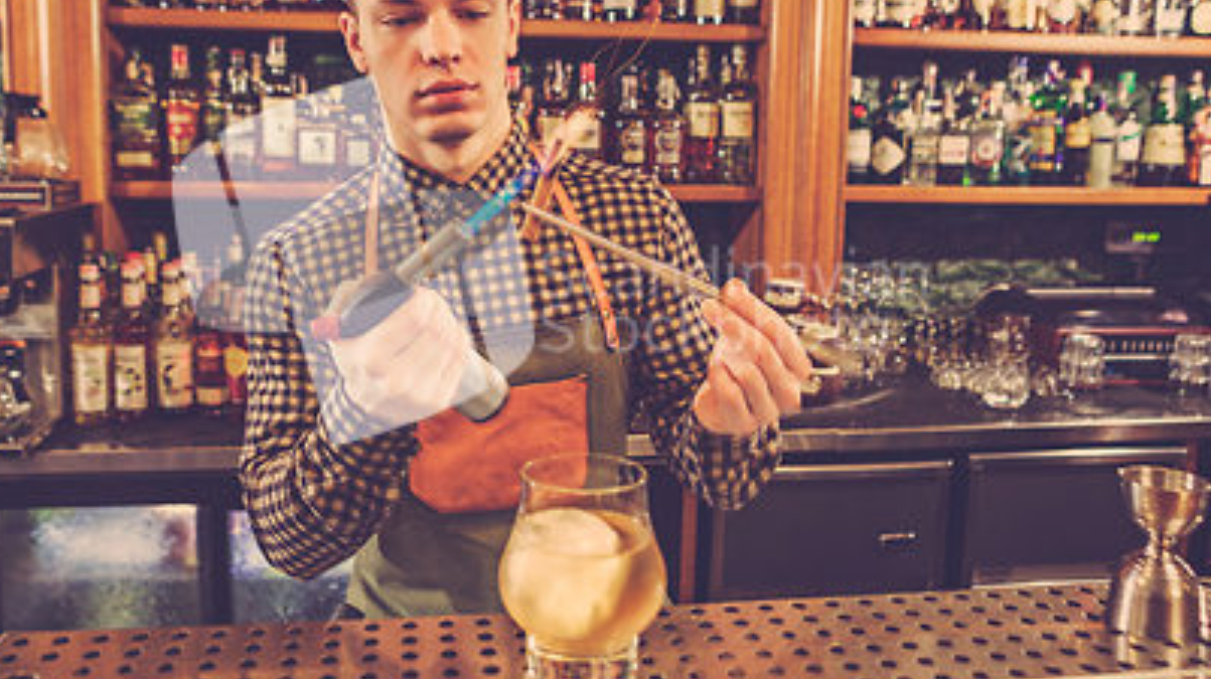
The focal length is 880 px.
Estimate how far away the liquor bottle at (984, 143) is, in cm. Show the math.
Opposite edges: (986, 89), (986, 184)
Real span ≈ 28.3 cm
Span in pixels = 184 - 89 = 95 px
Distance from the camera = focal length × real span / span in pixels = 880 × 28.3 / 95 = 262.1 cm
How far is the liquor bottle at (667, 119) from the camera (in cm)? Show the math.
Opposite edges: (667, 70), (663, 182)
Real span ≈ 32.3 cm
Span in pixels = √((667 - 663)² + (182 - 70)²) = 112 px
Distance from the camera = focal length × real span / span in pixels = 880 × 32.3 / 112 = 253.8 cm
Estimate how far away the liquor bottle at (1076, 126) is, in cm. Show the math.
Opposite edges: (1079, 79), (1075, 184)
Real span ≈ 32.6 cm
Span in pixels = √((1079 - 1075)² + (184 - 79)²) = 105 px
Distance from the camera = focal length × real span / span in pixels = 880 × 32.6 / 105 = 273.2 cm
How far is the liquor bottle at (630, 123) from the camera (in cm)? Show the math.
Opposite edges: (636, 64), (625, 166)
Real span ≈ 29.4 cm
Span in pixels = √((636 - 625)² + (166 - 64)²) = 103 px
Distance from the camera = focal length × real span / span in pixels = 880 × 29.4 / 103 = 251.2 cm
